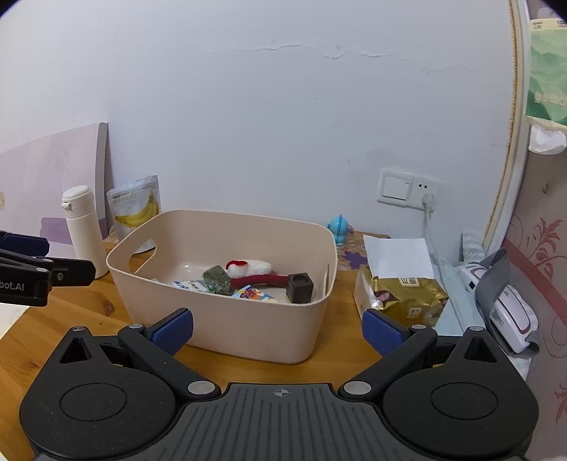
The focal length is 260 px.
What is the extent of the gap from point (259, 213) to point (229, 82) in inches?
13.96

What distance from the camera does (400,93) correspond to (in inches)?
20.00

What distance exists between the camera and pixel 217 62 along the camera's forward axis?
517 millimetres

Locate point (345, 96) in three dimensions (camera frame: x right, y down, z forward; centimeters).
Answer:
(15.0, -35.9, 53.4)

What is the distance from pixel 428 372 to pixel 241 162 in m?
0.65

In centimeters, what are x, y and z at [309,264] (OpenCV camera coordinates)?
(4.7, 2.4, 44.3)

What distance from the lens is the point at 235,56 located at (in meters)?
0.51

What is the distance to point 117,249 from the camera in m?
0.32

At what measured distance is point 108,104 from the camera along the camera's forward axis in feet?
1.89

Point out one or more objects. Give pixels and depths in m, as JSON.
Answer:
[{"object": "gold bag", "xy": [408, 294], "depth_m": 0.356}]

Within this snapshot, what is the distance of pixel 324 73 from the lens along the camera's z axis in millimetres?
512

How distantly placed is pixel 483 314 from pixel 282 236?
43.0cm

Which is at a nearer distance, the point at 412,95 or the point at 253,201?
the point at 412,95

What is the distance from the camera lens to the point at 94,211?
0.40 metres

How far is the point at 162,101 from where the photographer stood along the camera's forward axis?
573 mm

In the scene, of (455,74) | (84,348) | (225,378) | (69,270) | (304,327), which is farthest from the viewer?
(455,74)

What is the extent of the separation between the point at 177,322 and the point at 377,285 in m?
0.32

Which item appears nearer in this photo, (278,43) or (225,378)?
(225,378)
